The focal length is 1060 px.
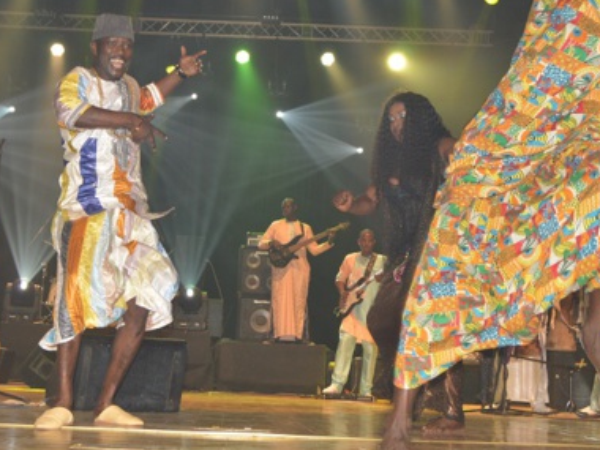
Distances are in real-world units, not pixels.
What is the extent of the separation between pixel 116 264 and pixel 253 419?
1240 millimetres

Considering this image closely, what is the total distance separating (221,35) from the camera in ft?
46.5

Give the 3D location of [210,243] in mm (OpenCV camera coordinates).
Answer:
(-1322, 281, 15703)

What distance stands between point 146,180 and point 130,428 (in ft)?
37.5

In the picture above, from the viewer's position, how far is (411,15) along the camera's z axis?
14083mm

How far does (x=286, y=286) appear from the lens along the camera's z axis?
40.0ft

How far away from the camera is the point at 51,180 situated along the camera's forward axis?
15.2 metres

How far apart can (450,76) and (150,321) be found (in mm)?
10502

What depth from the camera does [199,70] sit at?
5.20 metres

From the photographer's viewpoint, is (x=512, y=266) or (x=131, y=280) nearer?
(x=512, y=266)

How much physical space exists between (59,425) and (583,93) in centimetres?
243

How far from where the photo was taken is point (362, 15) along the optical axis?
14.2 meters

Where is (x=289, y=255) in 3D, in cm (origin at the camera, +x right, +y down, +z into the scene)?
(-12, 35, 1229)

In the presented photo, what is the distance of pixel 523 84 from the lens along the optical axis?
3.15m

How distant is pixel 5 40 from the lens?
1455 centimetres

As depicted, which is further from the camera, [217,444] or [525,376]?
[525,376]

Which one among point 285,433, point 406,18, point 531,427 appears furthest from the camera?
point 406,18

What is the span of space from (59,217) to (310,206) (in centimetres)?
1118

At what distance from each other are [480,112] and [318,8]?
11.2 metres

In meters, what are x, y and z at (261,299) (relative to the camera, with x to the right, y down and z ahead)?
(-0.46, 0.88, 12.66)

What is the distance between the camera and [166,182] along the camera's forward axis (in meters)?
15.6

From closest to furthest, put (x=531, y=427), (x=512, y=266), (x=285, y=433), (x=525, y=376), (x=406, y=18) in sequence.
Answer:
1. (x=512, y=266)
2. (x=285, y=433)
3. (x=531, y=427)
4. (x=525, y=376)
5. (x=406, y=18)

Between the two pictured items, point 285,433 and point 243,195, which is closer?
point 285,433
